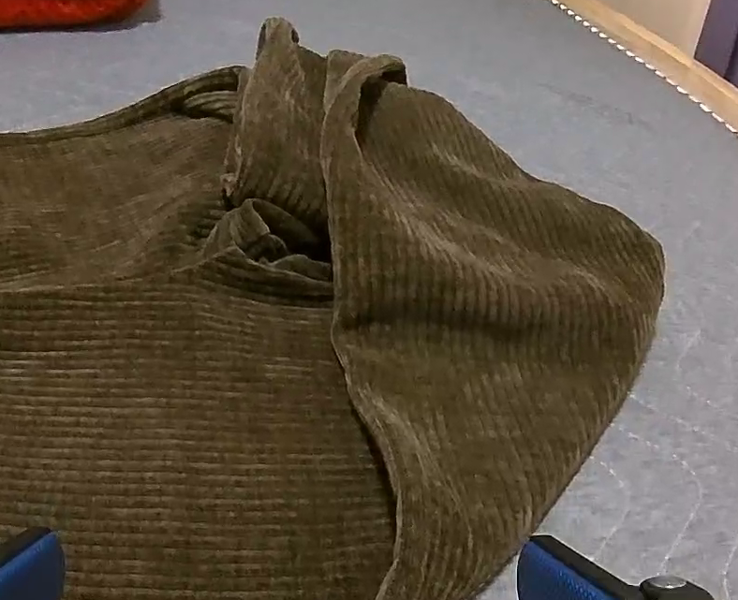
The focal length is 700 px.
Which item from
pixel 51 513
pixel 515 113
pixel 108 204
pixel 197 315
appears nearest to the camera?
pixel 51 513

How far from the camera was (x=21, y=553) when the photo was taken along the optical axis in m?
0.09

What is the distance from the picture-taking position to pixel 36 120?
1.739 feet

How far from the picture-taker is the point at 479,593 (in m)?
0.24

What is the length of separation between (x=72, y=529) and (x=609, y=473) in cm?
24.0

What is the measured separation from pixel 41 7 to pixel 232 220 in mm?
577

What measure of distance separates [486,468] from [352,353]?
0.08 metres

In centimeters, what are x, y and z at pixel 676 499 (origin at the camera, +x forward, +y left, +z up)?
(31.0, -15.3, -9.3)

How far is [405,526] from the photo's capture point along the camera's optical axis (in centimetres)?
24.0

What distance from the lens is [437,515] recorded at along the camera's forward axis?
0.819ft

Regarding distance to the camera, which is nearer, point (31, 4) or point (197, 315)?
point (197, 315)

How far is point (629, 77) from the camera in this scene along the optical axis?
97.1 cm

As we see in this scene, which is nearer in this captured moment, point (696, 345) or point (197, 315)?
point (197, 315)

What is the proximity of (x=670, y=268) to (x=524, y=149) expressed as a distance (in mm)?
194

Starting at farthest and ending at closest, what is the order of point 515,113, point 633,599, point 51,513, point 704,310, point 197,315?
point 515,113
point 704,310
point 197,315
point 51,513
point 633,599

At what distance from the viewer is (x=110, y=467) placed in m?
0.24

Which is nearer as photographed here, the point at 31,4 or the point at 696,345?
the point at 696,345

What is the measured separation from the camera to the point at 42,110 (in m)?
0.55

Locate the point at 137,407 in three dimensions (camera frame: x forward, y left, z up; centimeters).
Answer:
(26.8, 9.3, -4.3)

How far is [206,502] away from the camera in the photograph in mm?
240

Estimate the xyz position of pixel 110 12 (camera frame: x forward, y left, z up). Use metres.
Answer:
(0.763, 0.304, 0.360)

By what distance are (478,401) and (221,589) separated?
0.14 m

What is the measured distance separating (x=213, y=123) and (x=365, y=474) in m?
0.32
